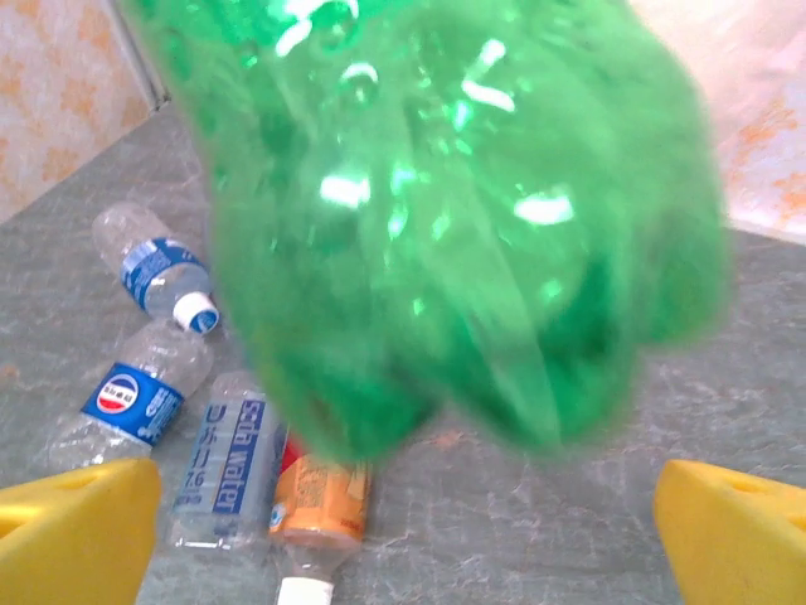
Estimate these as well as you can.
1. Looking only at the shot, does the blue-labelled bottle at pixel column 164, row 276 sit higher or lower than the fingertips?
higher
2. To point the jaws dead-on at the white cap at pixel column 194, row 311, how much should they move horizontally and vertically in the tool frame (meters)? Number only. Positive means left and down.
0.176, 0.113
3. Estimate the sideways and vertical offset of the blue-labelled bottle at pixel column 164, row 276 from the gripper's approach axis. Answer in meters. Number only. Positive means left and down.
0.204, 0.090
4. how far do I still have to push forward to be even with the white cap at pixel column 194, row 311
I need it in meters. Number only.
0.288
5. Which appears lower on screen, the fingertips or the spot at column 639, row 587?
the spot at column 639, row 587
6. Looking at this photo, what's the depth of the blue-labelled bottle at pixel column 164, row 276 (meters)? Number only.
0.408
